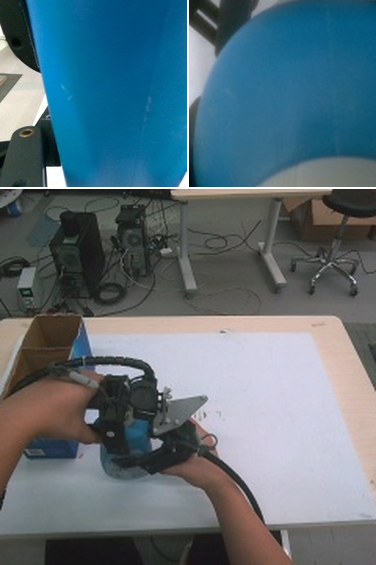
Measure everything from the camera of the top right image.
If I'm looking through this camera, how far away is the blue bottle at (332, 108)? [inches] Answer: Around 2.5 inches.
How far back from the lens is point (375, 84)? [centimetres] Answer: 6.6 centimetres or so.
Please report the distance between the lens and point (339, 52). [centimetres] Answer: It's about 6.8 centimetres away.
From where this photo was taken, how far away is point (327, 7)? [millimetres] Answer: Somewhere near 73 millimetres.
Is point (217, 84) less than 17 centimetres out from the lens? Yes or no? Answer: yes
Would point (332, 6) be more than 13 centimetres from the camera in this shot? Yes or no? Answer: no
